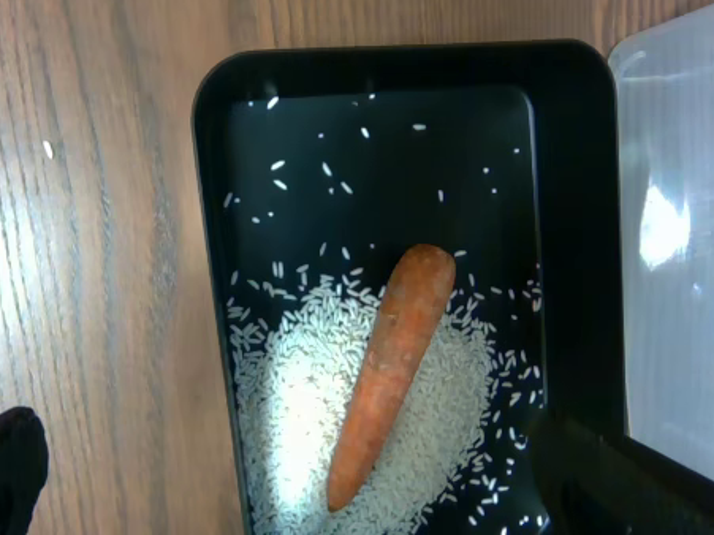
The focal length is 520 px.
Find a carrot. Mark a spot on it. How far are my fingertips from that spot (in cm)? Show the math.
Where the fingertips would meet: at (276, 433), depth ≈ 9.5 cm
Carrot: at (421, 284), depth ≈ 22.2 cm
Forward = object depth − fingertip depth = 22.2 − 9.5 = 12.7 cm
Right of the fingertips ≈ 6.1 cm
Down from the fingertips ≈ -2.0 cm
Total distance = √(forward² + right² + down²) = √(12.7² + 6.1² + (-2.0)²) = 14.2 cm
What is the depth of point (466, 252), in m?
0.257
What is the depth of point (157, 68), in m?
0.216
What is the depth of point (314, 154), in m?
0.232
